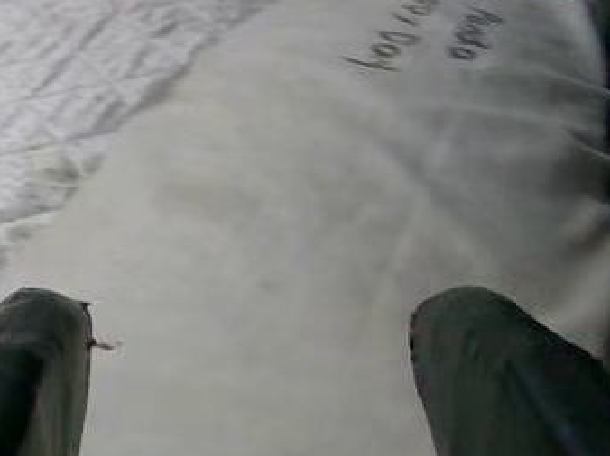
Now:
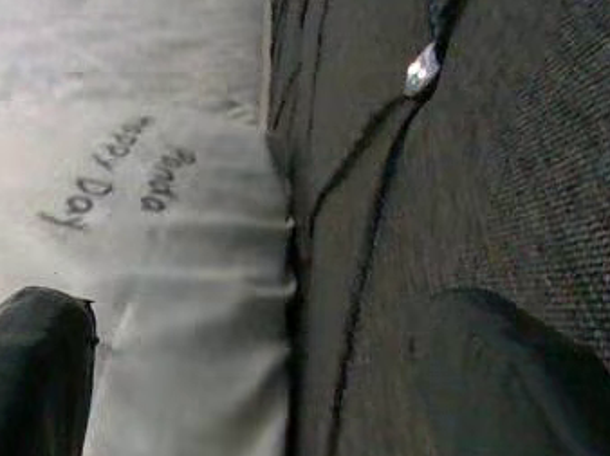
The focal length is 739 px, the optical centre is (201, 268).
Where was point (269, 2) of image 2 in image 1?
out of view
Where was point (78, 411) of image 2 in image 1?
on the gripper
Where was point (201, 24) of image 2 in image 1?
out of view
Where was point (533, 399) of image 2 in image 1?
on the gripper
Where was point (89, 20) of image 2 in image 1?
out of view
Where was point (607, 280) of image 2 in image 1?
out of view
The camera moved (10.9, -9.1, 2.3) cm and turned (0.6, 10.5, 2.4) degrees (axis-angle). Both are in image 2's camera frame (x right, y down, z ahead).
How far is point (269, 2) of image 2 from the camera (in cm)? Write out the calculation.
Match in image 1: out of view, so can't triangulate
Estimated depth ≈ 118.8 cm
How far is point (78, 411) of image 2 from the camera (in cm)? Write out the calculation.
Match in image 1: it moves with the camera, so can't triangulate
Estimated depth ≈ 9.4 cm
